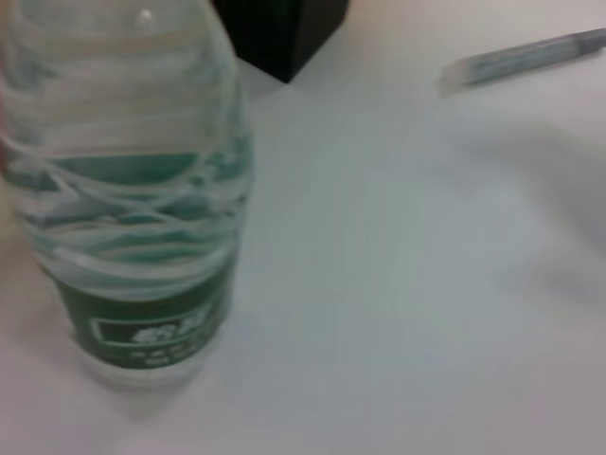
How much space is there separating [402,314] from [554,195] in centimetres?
11.6

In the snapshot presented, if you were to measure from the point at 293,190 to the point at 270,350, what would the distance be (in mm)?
81

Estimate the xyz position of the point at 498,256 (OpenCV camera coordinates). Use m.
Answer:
(0.096, 0.013, 0.275)

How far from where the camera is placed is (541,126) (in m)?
0.33

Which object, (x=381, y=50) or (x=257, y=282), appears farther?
(x=381, y=50)

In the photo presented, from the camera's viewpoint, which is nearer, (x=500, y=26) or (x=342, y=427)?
(x=342, y=427)

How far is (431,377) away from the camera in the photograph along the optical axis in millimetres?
237

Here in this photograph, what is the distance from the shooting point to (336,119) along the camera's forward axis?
30.5 cm

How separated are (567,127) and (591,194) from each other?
47 mm

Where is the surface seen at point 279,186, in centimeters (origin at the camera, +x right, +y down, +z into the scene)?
(-0.8, -2.1, 27.6)

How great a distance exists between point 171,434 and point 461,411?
0.11 metres

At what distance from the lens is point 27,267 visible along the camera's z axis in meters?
0.23

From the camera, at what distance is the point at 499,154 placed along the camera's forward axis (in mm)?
312

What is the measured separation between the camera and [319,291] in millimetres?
249

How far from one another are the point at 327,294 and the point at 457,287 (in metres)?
0.06

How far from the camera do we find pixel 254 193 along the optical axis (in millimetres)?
271

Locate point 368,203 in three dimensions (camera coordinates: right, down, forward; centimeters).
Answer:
(3.5, -1.3, 27.9)

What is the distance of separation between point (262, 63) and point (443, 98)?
104mm

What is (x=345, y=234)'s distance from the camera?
267mm

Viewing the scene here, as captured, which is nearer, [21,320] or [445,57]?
[21,320]

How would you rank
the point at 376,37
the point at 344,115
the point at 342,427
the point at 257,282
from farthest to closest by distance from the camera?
the point at 376,37
the point at 344,115
the point at 257,282
the point at 342,427

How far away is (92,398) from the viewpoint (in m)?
0.21

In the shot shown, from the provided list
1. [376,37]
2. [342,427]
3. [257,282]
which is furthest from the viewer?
[376,37]
